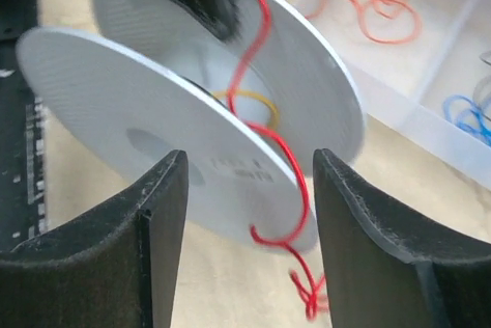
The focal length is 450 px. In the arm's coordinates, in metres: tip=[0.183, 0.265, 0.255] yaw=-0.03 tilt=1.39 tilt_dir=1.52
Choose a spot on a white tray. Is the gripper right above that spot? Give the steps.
White tray: pixel (409, 75)
Going straight down, the gripper lands at: (223, 272)
Offset right in the picture ≈ 0.188 m
Offset up in the picture ≈ 0.197 m
Picture right, in the arm's axes = (cos(yaw), sin(yaw)) = (cos(-0.03), sin(-0.03)) = (1.000, -0.030)
Picture up, in the arm's axes = (-sin(yaw), cos(yaw)) = (0.030, 1.000)
Move = offset right · picture right + offset up · picture up = 0.188 · (1.000, -0.030) + 0.197 · (0.030, 1.000) = (0.194, 0.191) m
Goal = tip + move = (0.183, 0.265) + (0.194, 0.191) = (0.377, 0.456) m
Length of the move = √(0.194² + 0.191²) = 0.272 m
Lined up (within 0.02 m)? 0.272 ≥ 0.02, so no
